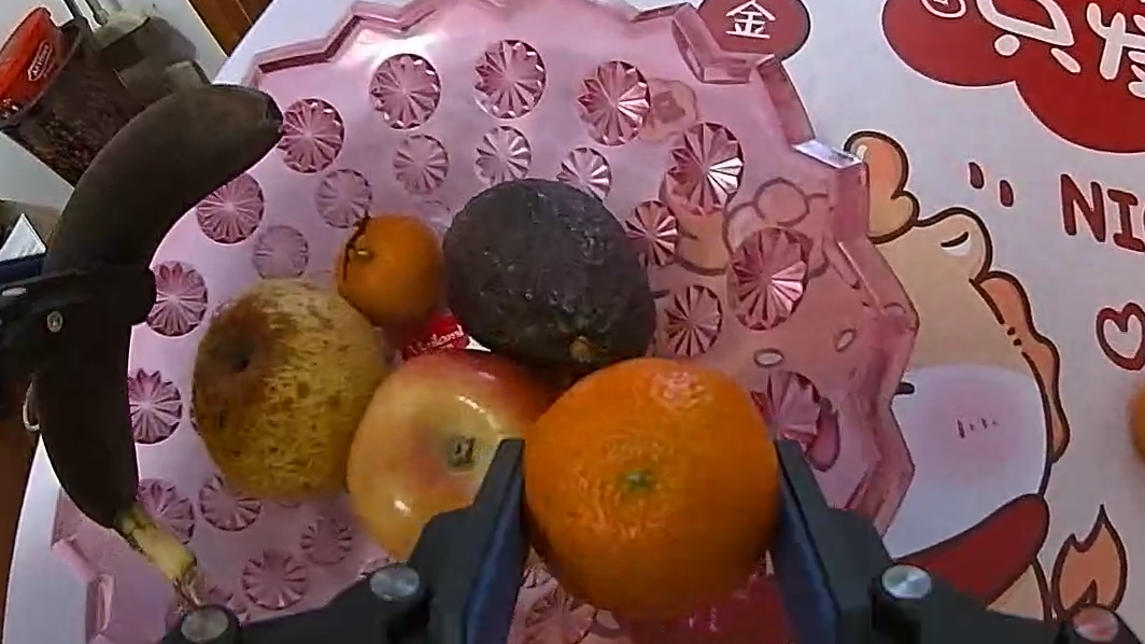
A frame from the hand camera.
Would a ruler show the orange at (652,492) as wider than 10 cm?
a. No b. Yes
=> a
Between the orange at (652,492) and the pink bowl at (754,61), what's closest to the camera?
a. the orange b. the pink bowl
=> a
Depth of the apple at (432,449) from the viewer?
a. 69.5 cm b. 15.6 cm c. 32.9 cm
=> b
